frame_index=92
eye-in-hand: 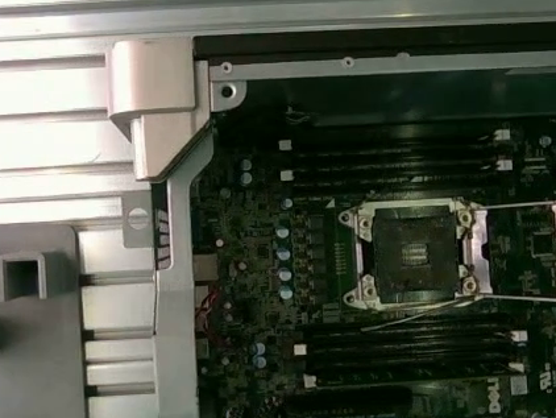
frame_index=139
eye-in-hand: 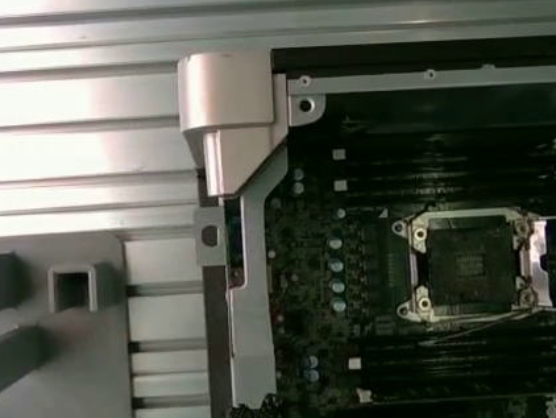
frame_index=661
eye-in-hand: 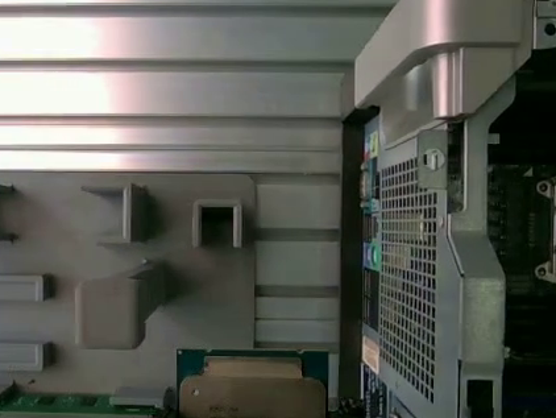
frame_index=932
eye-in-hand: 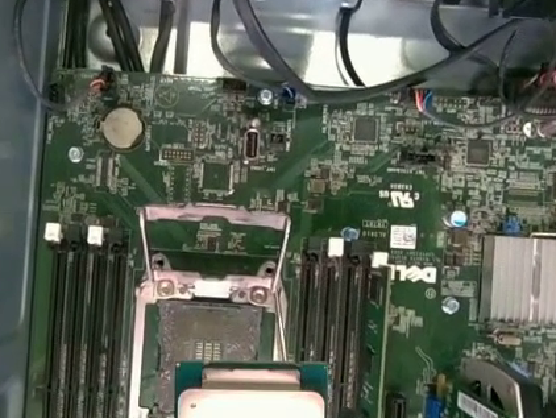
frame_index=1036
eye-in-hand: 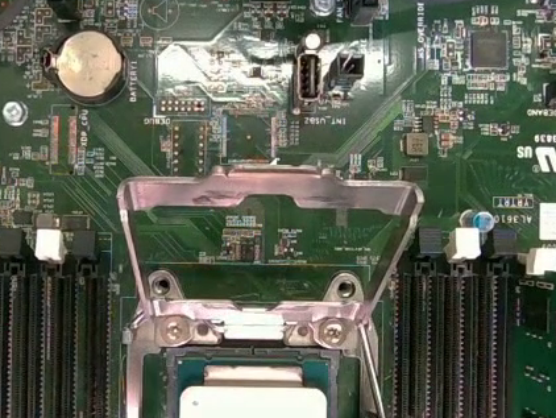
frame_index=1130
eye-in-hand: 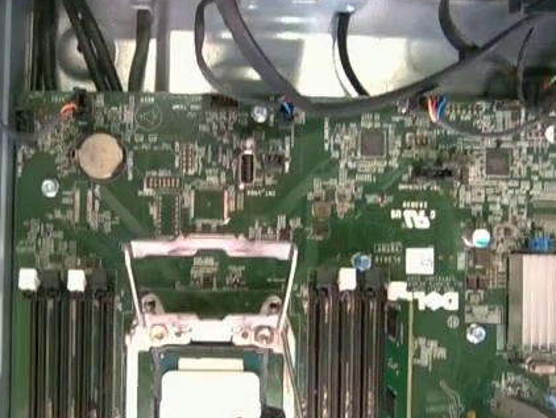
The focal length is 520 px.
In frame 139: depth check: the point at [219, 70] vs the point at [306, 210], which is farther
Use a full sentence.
Between the point at [306, 210] and the point at [219, 70], the one that lies farther from the camera is the point at [306, 210].
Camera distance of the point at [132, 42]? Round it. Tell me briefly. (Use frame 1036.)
The point at [132, 42] sits 6 inches from the camera.
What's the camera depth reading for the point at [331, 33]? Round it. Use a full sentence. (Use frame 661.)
The z-distance from the camera to the point at [331, 33] is 15 inches.
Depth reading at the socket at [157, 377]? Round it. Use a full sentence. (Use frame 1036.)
The z-distance from the camera to the socket at [157, 377] is 6 inches.
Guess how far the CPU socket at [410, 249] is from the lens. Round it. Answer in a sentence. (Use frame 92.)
The distance from the camera to the CPU socket at [410, 249] comes out to 15 inches.
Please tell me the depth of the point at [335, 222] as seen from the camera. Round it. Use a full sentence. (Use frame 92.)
From where the picture was taken, the point at [335, 222] is about 14 inches away.
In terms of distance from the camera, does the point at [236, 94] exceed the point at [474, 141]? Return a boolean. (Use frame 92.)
false
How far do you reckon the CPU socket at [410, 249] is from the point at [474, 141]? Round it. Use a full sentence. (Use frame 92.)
The distance separating the CPU socket at [410, 249] and the point at [474, 141] is roughly 3 inches.
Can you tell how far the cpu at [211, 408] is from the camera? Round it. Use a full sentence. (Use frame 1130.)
In camera coordinates, the cpu at [211, 408] has a depth of 9 inches.
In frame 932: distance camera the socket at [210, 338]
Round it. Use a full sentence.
The range from the camera to the socket at [210, 338] is 10 inches.
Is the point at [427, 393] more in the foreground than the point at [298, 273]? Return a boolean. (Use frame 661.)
true
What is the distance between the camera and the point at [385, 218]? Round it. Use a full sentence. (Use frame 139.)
The camera sees the point at [385, 218] at a depth of 14 inches.
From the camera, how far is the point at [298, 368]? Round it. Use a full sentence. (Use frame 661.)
The point at [298, 368] has a depth from the camera of 6 inches.
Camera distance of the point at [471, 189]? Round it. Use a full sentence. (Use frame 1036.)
From the lens, the point at [471, 189] is about 7 inches away.
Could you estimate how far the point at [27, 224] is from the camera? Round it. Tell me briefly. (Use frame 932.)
The point at [27, 224] is at a depth of 10 inches.
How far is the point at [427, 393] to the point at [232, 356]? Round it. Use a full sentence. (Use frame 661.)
The Euclidean distance from the point at [427, 393] to the point at [232, 356] measures 4 inches.
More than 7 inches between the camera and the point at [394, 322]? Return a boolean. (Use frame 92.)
true
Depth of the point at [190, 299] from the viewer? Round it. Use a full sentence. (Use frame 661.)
The point at [190, 299] appears at a camera distance of 14 inches.
